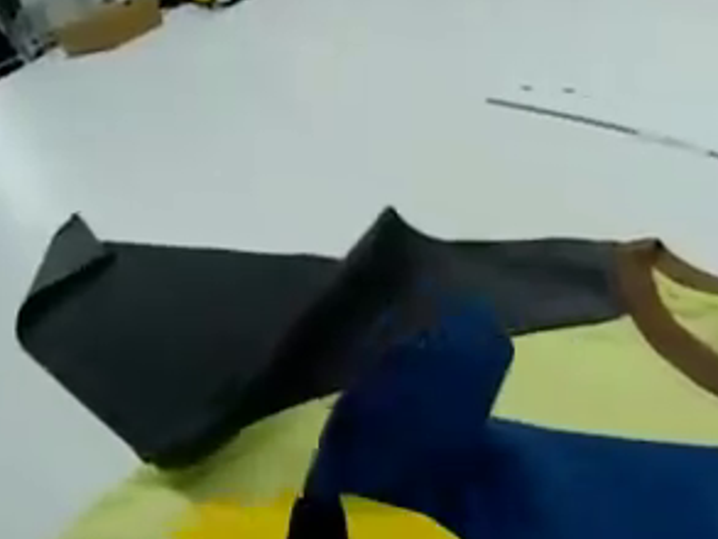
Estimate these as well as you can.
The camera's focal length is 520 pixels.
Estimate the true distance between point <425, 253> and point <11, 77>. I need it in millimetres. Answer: The distance is about 1519 millimetres.
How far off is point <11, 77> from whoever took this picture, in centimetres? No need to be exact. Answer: I'd say 120 centimetres.
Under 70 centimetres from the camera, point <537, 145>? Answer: Yes
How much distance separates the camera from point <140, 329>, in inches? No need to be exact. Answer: About 10 inches.
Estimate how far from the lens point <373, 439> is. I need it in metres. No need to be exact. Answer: About 0.13 metres.
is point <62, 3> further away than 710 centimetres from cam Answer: No
